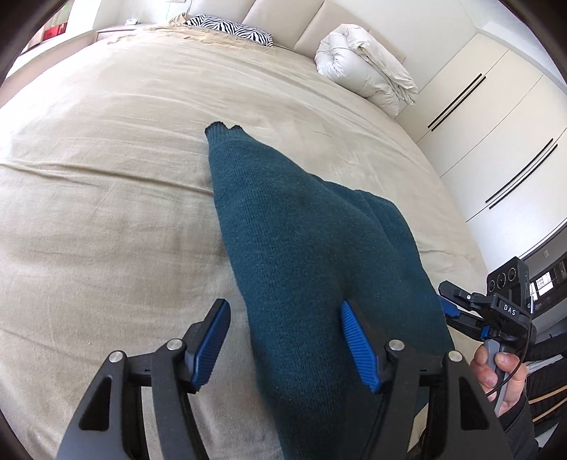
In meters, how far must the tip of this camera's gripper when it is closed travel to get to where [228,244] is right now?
0.050

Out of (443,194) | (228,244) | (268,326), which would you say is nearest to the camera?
(268,326)

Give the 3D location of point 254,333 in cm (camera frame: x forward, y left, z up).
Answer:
(11.2, 1.5, -4.9)

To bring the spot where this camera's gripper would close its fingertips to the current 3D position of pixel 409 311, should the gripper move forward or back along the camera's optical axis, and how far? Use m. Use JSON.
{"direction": "forward", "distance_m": 0.028}

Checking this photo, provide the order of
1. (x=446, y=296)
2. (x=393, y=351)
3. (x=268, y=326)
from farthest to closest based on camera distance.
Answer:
(x=446, y=296)
(x=268, y=326)
(x=393, y=351)

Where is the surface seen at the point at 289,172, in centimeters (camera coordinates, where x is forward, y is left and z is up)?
(17.1, -0.5, 5.9)

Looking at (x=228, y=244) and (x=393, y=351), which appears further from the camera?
(x=228, y=244)

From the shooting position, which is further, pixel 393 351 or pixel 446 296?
pixel 446 296

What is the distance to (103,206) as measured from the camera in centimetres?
11.6

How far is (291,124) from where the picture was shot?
0.339 meters

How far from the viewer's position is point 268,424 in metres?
0.104

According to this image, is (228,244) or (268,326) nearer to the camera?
(268,326)

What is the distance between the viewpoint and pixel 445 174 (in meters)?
1.539

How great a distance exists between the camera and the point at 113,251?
10.9 cm

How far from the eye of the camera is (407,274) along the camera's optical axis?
191mm

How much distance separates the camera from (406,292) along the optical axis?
0.170 m

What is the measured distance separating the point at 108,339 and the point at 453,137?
2.436 metres

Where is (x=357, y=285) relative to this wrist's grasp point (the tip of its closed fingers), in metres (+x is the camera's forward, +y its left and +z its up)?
(0.013, -0.052, 0.006)

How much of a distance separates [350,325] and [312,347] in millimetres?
22

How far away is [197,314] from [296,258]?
0.070 metres

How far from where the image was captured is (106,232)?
111 mm

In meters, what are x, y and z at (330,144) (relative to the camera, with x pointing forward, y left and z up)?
(0.368, -0.088, 0.184)

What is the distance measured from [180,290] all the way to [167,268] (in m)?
0.017

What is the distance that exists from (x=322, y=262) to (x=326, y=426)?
9.5cm

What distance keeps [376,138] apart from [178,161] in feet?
2.078

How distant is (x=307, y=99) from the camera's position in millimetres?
482

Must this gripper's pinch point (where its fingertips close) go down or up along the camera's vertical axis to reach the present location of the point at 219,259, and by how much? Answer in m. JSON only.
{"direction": "up", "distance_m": 0.024}
